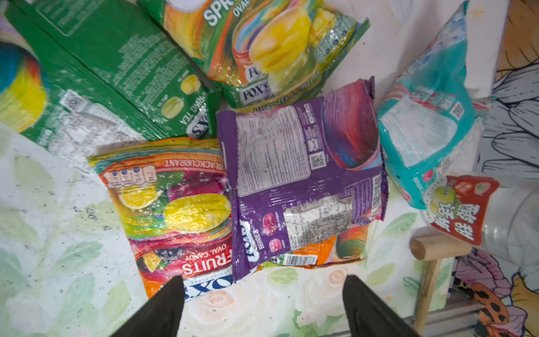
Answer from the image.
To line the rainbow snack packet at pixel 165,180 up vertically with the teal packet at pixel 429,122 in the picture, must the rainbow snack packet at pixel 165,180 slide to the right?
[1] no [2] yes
2
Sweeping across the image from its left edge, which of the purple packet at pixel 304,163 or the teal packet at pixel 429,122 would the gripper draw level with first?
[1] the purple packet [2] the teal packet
1
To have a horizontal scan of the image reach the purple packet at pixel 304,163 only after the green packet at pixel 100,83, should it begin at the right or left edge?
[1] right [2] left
2
